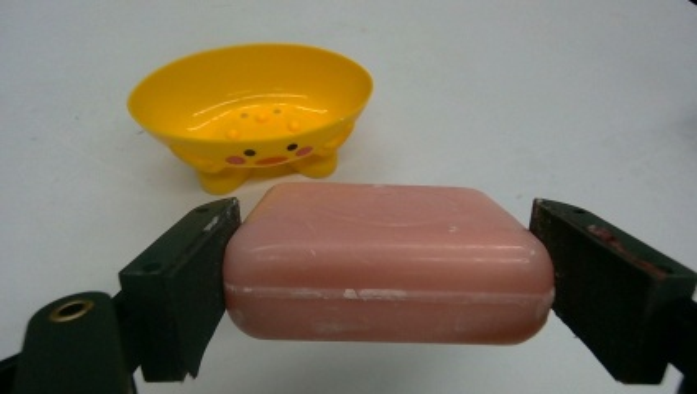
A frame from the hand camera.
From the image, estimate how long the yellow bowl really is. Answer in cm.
11.4cm
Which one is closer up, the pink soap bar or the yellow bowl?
the pink soap bar
